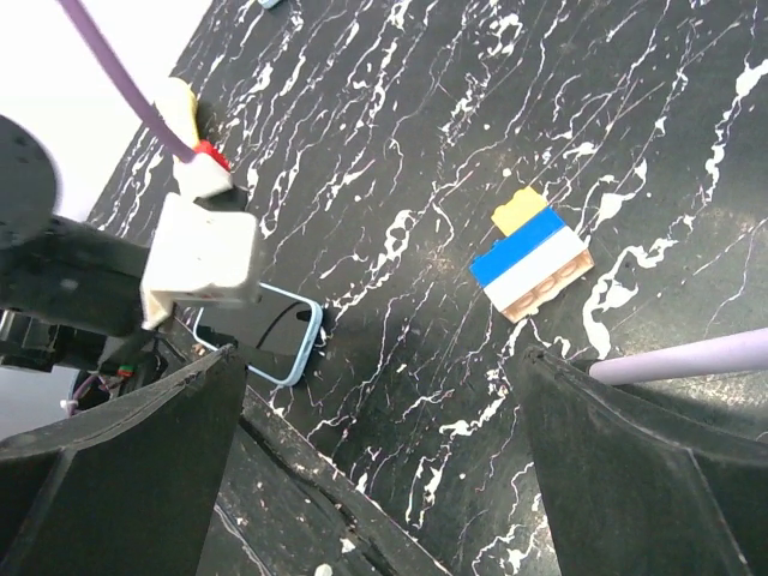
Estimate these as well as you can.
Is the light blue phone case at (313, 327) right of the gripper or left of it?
left

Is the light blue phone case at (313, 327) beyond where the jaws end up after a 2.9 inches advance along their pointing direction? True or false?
true

